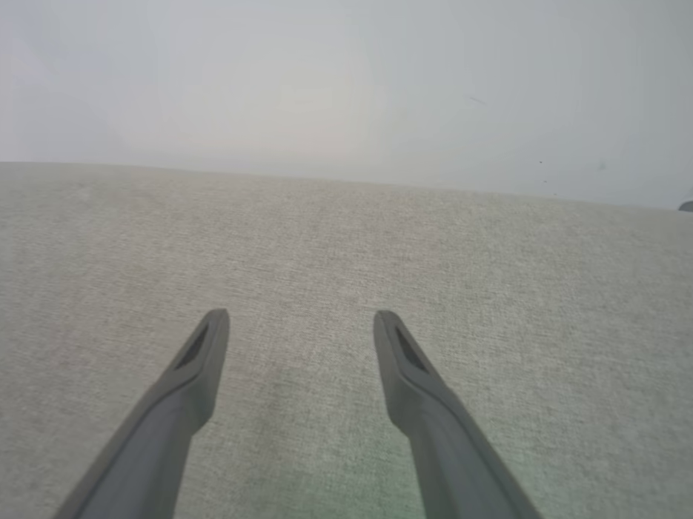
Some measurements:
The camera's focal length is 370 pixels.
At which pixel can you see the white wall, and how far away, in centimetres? [297, 72], 42 cm
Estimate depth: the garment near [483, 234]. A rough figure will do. No garment in view, so I can't say.
